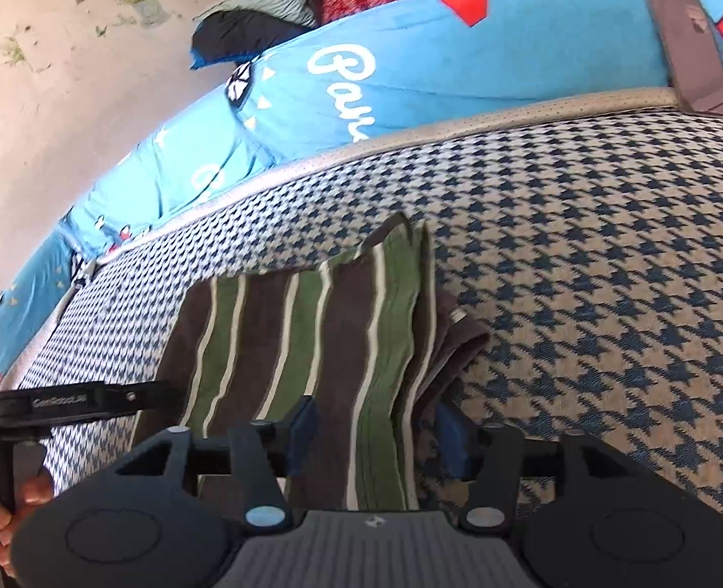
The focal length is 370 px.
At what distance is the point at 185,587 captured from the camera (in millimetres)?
35

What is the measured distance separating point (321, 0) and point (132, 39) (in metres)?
0.875

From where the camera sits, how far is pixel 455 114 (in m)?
0.396

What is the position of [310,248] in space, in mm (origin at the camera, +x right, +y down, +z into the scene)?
(-48, -43, 349)

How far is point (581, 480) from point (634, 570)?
27mm

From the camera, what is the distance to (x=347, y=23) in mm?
388

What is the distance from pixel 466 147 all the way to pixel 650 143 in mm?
186

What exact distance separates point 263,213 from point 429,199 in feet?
0.750

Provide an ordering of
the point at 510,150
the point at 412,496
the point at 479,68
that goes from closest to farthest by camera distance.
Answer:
the point at 412,496
the point at 510,150
the point at 479,68

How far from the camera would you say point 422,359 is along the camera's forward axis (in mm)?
190

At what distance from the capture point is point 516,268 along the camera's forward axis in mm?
227

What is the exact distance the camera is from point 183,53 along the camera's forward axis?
4.544ft

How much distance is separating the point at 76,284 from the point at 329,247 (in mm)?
780

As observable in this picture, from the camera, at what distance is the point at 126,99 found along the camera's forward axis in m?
1.218

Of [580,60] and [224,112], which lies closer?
[580,60]

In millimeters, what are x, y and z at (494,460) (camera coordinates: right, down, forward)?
(29, 36, 72)

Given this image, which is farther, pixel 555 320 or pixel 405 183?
pixel 405 183

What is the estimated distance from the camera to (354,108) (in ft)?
1.432

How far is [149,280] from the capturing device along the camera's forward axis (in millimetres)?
521

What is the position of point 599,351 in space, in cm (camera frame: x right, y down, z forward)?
(12.3, 2.8, 16.4)

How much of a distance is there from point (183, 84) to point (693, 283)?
75.16 inches

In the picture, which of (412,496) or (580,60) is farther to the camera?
(580,60)

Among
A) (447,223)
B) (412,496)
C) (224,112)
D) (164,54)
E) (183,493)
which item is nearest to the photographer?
(183,493)
